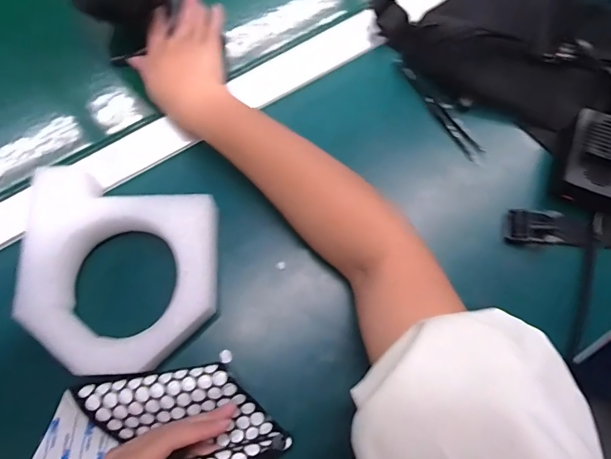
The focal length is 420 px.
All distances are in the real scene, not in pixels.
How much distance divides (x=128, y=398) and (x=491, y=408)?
0.253m

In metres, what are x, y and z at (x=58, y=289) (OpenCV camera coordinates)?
(-0.198, 0.048, 0.334)

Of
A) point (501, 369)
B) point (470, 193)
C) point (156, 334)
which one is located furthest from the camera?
point (470, 193)

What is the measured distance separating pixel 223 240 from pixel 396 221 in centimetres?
15.9

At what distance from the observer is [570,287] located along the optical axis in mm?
368

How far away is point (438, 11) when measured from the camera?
435 mm

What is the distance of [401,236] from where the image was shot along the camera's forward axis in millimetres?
304

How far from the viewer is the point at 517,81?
1.384ft

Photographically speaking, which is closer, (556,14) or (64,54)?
(556,14)

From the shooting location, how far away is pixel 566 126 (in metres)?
0.407

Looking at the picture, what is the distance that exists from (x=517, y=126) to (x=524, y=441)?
330mm

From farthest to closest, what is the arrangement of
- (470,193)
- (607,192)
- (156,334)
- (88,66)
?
(88,66), (470,193), (607,192), (156,334)

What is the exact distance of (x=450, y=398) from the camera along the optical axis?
20.3 cm

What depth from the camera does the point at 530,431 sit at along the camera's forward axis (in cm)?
18.5

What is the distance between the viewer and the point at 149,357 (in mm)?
311

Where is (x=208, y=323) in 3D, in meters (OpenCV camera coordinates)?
(-0.083, 0.080, 0.356)

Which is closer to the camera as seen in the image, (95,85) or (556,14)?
(556,14)

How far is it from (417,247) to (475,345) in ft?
0.317

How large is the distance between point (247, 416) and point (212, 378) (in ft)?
0.143

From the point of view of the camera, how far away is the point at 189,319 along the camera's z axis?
0.320 m

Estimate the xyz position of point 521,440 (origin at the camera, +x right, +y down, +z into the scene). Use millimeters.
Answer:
(94, 92, 183)

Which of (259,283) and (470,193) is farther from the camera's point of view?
(470,193)

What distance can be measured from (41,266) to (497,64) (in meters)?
0.450
